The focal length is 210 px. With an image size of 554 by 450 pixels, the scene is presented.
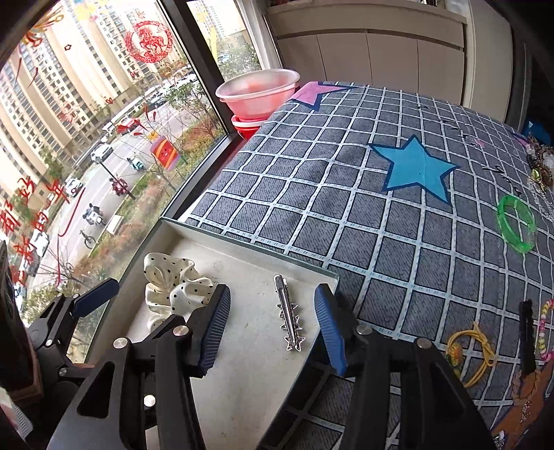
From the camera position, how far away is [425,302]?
0.135 metres

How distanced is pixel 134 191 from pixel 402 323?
95.4 centimetres

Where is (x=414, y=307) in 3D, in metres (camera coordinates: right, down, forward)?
(0.116, 0.058, 0.137)

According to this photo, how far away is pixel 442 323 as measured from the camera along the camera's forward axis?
0.396 feet

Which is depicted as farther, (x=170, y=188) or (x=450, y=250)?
(x=170, y=188)

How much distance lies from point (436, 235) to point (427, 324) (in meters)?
0.086

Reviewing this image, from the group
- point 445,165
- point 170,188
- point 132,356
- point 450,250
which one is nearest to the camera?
point 132,356

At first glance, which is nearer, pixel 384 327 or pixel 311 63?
pixel 384 327

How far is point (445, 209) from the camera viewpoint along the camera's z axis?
0.550ft

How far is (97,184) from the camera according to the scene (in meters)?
0.591

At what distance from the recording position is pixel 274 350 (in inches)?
5.92

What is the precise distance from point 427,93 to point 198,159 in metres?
1.371

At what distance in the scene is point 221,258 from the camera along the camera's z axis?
0.209m

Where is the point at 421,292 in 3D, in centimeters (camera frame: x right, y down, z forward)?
(12.5, 4.7, 14.1)

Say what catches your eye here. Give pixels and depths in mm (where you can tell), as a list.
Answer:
- scrunchie (173, 287): 172 mm
- yellow hair tie (471, 350)
- bead bracelet (545, 329)
- clip (289, 315): 156 mm
- green bangle (516, 223)

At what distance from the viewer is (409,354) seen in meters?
0.061

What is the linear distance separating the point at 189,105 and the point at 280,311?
1066 millimetres

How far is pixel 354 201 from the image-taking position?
0.677 ft
